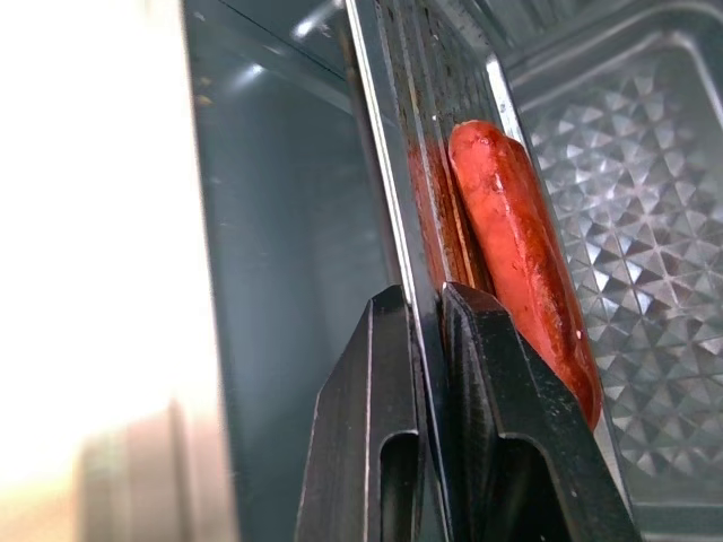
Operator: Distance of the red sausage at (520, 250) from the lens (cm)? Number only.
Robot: 11.4
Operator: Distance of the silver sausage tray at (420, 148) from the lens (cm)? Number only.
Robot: 11.6
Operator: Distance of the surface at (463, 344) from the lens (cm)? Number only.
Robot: 7.4
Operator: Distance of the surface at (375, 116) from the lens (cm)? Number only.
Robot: 10.3
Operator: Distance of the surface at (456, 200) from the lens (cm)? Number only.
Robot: 12.6
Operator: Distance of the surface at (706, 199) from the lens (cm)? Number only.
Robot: 21.2
